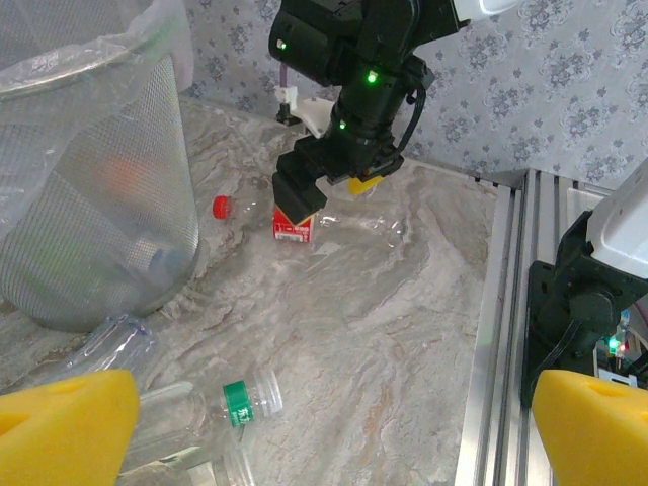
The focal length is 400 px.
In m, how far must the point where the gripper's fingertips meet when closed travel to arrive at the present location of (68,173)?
0.269

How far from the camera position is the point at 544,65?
55.3 cm

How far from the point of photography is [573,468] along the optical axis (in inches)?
3.08

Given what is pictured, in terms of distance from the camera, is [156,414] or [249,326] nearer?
[156,414]

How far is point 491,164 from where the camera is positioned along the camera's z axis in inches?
26.98

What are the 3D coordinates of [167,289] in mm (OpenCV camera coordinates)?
(-179, 50, 439)

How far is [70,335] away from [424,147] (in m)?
0.598

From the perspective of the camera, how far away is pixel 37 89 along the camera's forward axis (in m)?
0.221

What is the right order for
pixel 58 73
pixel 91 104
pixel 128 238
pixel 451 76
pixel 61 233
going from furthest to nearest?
pixel 451 76
pixel 128 238
pixel 61 233
pixel 91 104
pixel 58 73

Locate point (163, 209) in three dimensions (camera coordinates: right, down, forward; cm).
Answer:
(-15.8, -3.3, 37.9)

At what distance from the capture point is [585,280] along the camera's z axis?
1.156 feet

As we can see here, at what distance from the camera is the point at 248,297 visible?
460 mm

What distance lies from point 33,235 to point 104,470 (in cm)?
28.0

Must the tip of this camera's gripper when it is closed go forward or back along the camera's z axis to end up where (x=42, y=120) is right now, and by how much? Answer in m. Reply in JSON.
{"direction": "forward", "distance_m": 0.140}

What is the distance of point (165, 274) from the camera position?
42.5 centimetres

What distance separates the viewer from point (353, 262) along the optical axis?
504 millimetres

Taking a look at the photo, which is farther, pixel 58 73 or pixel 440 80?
pixel 440 80

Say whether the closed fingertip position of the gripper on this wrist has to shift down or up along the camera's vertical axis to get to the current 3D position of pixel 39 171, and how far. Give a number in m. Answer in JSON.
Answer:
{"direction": "up", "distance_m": 0.082}

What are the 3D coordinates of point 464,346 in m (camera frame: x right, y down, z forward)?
(0.149, 0.114, 0.437)

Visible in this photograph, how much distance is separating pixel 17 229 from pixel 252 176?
34.8 cm

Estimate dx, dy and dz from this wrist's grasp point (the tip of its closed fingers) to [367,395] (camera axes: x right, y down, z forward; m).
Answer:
(0.037, 0.116, 0.301)

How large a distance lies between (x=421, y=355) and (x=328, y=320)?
0.355 feet

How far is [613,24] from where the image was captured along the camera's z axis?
49.5 centimetres

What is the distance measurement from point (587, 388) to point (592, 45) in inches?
23.77

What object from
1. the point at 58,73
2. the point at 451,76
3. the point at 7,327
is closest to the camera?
the point at 58,73

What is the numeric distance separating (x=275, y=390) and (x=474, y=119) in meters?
0.525
